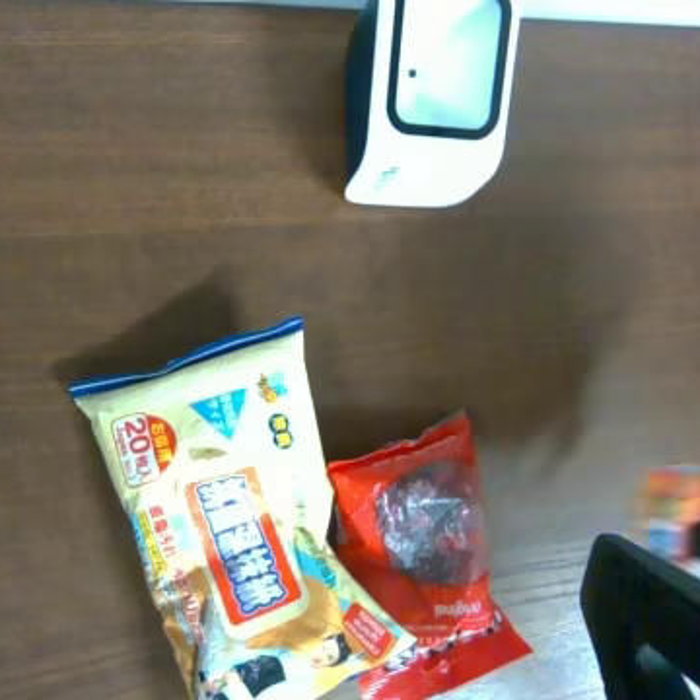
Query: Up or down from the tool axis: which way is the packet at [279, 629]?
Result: down
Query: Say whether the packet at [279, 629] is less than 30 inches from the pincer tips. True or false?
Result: true
